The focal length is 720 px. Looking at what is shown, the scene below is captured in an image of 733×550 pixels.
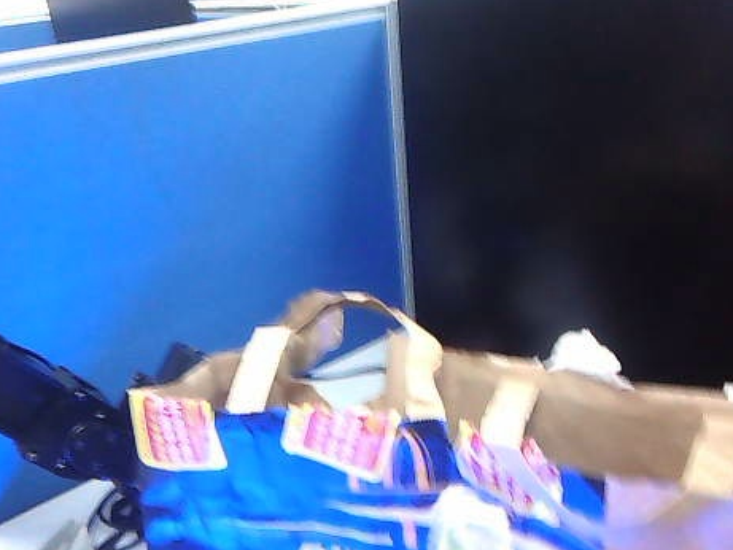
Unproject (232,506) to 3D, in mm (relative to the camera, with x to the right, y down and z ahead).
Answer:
(-76, 131, 412)

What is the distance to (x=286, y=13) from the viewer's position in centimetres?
79.3

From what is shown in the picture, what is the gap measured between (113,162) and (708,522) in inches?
23.54

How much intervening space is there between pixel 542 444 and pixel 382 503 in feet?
0.292

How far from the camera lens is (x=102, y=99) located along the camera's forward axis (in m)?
0.683

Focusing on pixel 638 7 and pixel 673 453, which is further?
pixel 638 7

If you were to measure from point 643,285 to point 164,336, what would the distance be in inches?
20.10

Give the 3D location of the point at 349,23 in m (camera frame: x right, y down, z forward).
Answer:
(-0.021, -0.298, 0.844)

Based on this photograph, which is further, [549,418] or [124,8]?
[124,8]

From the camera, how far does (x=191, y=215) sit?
0.784 m

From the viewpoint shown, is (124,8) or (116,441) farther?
(124,8)

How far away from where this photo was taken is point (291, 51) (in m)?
0.805

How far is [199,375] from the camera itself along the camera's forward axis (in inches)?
16.60

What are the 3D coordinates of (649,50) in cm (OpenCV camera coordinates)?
(18.1, -14.4, 47.0)

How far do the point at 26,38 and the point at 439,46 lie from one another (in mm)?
1360

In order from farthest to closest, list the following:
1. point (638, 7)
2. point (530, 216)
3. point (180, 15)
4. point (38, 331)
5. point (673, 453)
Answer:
point (180, 15) > point (38, 331) > point (530, 216) > point (638, 7) > point (673, 453)

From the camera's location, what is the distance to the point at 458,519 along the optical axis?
375 millimetres

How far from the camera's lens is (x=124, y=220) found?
735 millimetres

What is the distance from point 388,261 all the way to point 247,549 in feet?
2.035

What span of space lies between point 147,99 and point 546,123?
399 millimetres

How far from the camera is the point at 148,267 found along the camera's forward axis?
0.768 metres

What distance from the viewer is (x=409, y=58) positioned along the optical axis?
0.601 m

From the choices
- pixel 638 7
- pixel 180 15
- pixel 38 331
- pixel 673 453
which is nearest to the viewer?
pixel 673 453
